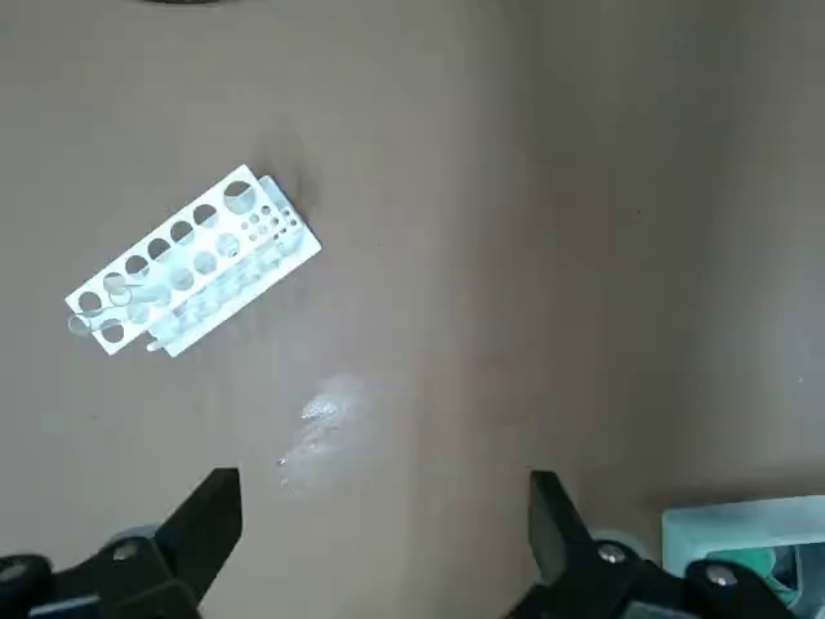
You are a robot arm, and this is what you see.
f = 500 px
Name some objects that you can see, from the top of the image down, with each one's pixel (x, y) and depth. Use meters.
- white test tube rack: [222, 250]; 0.474 m
- clear test tube: [120, 293]; 0.479 m
- clear test tube: [114, 320]; 0.485 m
- white plastic box: [690, 535]; 0.571 m

